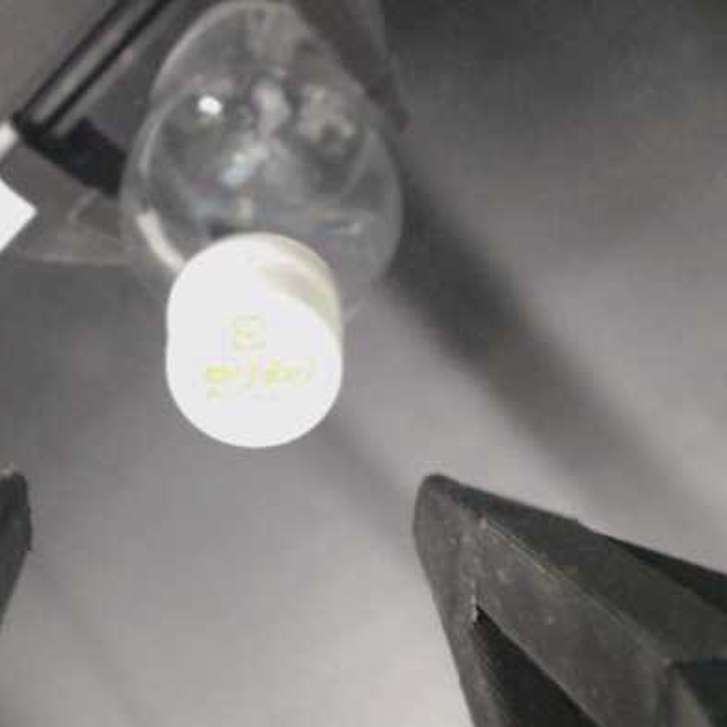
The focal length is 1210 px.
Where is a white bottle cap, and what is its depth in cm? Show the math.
Position in the image: (253, 344)
Opposite edges: (254, 233), (254, 447)
Span in pixels = 447 - 233 = 214 px
Physical span: about 3.6 cm
Depth = focal length * physical span / span in pixels = 1210 * 3.6 / 214 = 20.4 cm
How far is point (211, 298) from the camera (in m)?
0.195
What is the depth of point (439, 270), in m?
0.384
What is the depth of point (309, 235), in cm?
24.7
